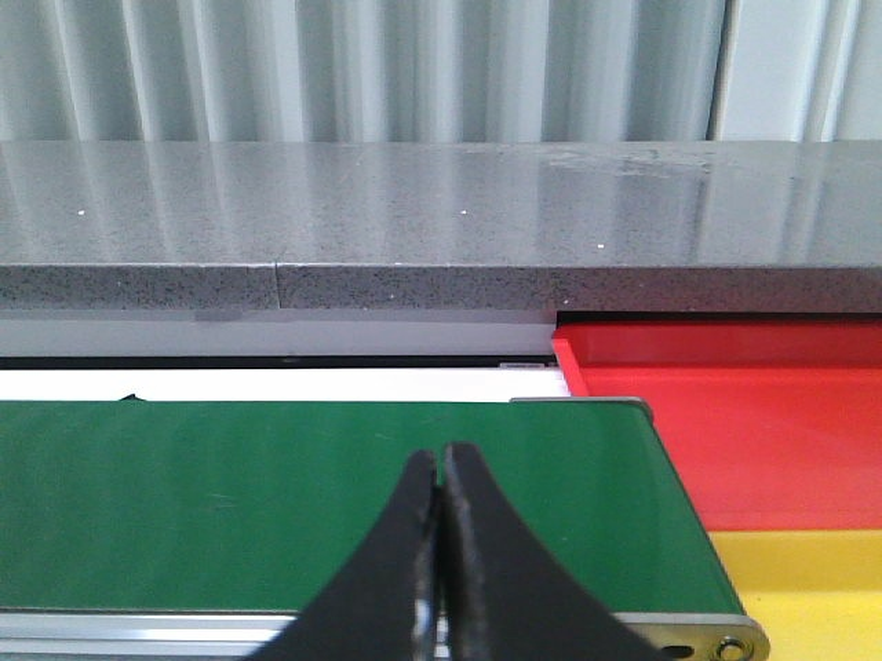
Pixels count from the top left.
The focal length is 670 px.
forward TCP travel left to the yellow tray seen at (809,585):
0.164 m
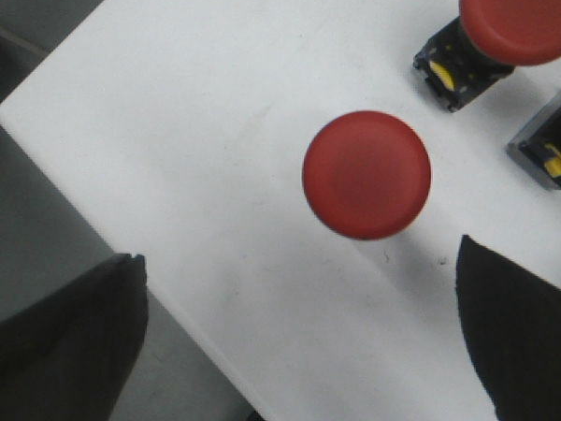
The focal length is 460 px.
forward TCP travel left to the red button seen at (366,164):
0.034 m
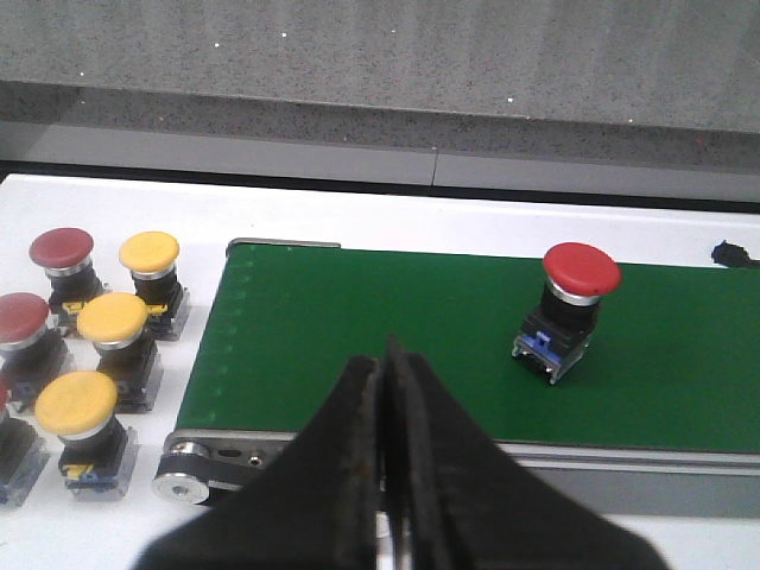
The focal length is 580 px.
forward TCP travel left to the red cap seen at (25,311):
0.221 m
